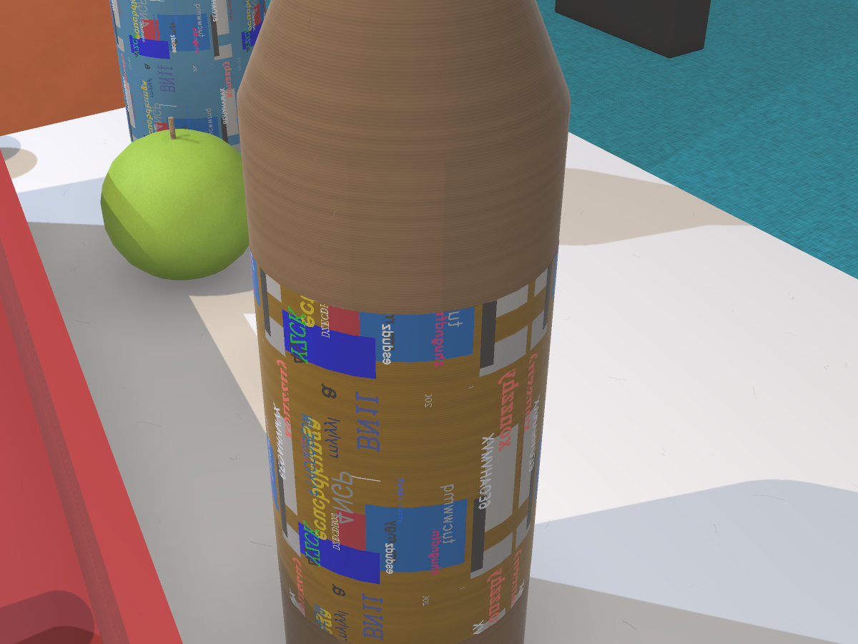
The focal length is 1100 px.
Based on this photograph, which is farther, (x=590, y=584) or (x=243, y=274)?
(x=243, y=274)

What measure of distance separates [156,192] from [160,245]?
0.02m

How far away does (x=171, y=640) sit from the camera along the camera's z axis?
0.20 meters

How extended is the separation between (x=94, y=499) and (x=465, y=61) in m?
0.12

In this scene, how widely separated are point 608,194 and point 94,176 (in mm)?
293

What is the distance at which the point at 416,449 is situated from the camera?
261mm

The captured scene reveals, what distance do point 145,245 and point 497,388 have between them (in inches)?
11.21

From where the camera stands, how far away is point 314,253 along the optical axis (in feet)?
0.78

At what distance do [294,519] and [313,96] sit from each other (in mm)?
121

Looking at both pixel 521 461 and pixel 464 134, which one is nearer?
pixel 464 134

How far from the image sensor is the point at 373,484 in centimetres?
26.8

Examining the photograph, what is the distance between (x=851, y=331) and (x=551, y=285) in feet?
0.96

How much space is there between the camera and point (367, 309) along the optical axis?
0.24 m

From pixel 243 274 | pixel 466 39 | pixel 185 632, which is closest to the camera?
pixel 466 39

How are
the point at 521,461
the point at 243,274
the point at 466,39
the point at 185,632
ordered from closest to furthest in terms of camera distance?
the point at 466,39 < the point at 521,461 < the point at 185,632 < the point at 243,274

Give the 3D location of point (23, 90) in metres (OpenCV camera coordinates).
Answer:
(-0.364, -0.208, 0.987)

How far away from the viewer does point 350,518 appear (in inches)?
10.88

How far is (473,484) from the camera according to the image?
0.27 metres

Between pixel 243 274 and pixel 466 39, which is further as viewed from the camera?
pixel 243 274

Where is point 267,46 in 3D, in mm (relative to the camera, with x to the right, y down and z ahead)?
(-34, -58, 232)

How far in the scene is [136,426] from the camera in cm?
44.3

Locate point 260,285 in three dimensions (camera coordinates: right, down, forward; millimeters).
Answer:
(-40, -9, 260)

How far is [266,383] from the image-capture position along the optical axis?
278mm
